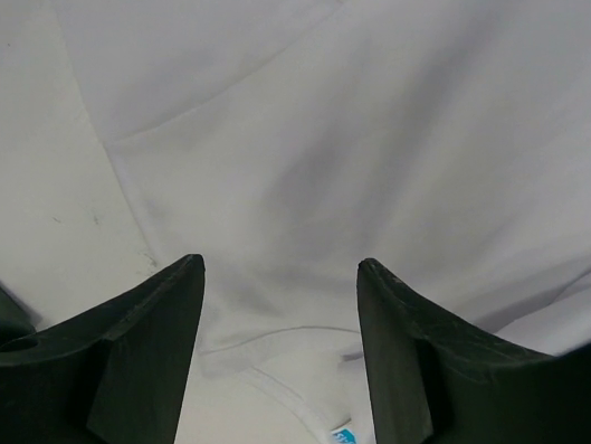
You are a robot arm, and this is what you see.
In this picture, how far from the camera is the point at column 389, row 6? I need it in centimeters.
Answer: 16.2 centimeters
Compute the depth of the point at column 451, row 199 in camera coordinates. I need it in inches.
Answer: 7.6 inches
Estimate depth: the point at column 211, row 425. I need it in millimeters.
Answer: 266 millimeters
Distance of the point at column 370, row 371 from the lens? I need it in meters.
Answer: 0.124 meters
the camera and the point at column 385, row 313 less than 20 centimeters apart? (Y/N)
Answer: Y
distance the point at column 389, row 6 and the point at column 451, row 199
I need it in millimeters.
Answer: 85 millimeters
